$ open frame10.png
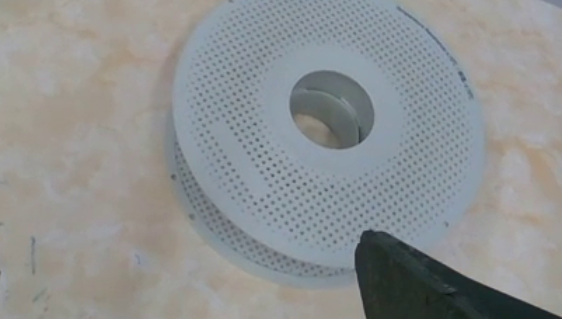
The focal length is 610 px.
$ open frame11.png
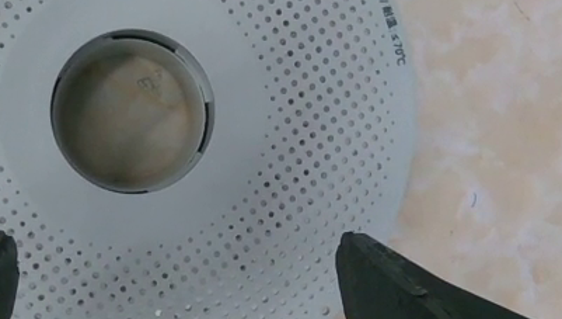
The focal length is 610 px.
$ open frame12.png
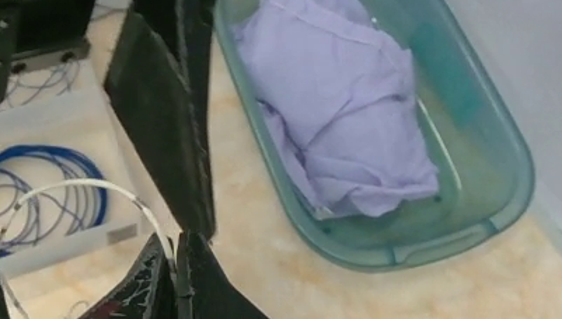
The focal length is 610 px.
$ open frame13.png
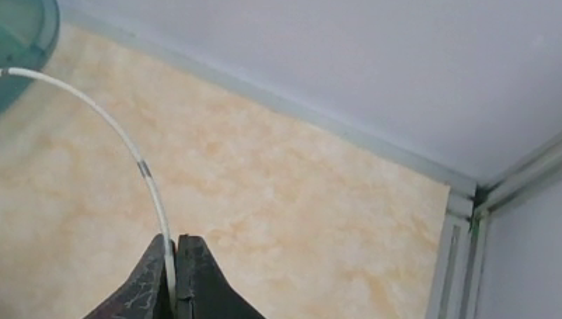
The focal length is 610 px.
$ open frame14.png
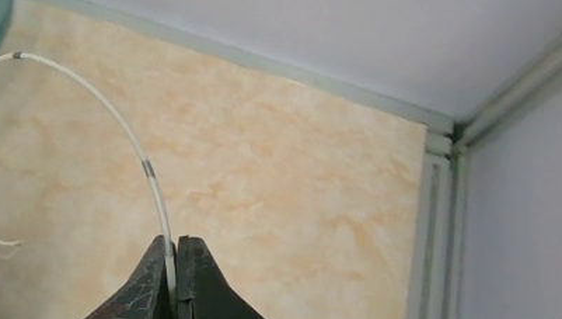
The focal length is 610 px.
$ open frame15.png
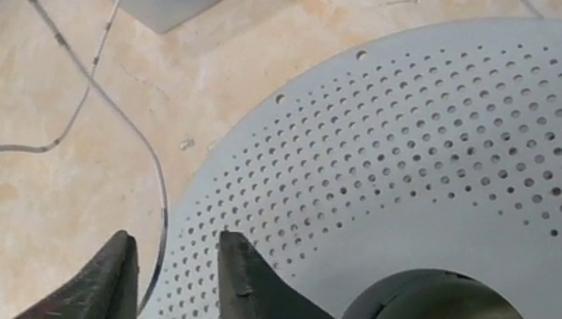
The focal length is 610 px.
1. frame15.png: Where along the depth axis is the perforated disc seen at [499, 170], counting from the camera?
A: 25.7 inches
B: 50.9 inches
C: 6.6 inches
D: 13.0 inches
C
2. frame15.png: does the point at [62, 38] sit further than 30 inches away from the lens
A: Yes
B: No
B
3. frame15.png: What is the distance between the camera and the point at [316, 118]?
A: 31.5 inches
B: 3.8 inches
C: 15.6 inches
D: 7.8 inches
D
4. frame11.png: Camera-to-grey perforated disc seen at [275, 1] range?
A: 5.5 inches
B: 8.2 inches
B
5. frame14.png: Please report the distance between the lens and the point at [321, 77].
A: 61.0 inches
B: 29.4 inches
B
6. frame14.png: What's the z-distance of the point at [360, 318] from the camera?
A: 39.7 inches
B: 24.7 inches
B
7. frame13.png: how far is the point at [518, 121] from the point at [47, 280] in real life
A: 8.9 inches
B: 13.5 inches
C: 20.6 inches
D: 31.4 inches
C
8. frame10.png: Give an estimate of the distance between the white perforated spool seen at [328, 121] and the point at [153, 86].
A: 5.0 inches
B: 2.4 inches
A
